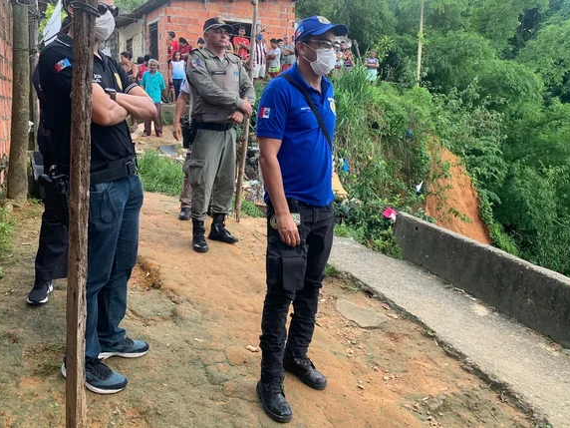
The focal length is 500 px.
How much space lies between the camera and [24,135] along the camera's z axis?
4763mm

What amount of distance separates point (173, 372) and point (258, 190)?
4.98 metres

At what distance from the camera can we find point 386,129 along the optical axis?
10050 mm

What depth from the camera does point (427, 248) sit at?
5580 millimetres

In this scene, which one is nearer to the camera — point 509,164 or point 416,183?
point 416,183

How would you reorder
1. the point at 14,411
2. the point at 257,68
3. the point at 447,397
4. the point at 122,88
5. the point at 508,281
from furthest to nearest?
the point at 257,68, the point at 508,281, the point at 447,397, the point at 122,88, the point at 14,411

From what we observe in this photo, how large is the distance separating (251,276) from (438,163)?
6699 mm

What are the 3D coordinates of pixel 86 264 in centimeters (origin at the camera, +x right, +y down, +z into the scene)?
(-68, 17, 170)

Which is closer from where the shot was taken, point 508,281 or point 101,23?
point 101,23

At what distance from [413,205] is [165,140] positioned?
537 centimetres

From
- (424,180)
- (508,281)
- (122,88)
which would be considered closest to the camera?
(122,88)

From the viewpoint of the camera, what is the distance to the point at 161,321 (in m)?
3.15

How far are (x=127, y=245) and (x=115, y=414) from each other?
0.78 m

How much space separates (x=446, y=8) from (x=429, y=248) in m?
17.5

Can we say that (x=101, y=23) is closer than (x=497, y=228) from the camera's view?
Yes

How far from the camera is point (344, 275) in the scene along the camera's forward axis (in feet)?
16.0

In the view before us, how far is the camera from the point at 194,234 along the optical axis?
14.6 ft

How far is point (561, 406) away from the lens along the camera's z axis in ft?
10.3

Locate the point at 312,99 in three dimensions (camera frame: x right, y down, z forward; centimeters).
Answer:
(14, -59, 260)

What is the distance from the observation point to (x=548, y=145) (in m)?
12.3

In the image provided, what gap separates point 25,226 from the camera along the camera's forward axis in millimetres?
4265

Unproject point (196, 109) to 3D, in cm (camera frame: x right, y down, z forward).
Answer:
(-78, -93, 444)

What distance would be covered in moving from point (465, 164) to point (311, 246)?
9.28 m
